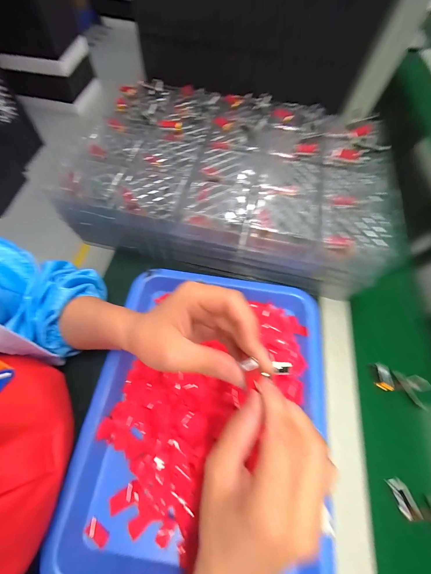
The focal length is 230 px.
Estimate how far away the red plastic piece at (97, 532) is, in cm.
22.8
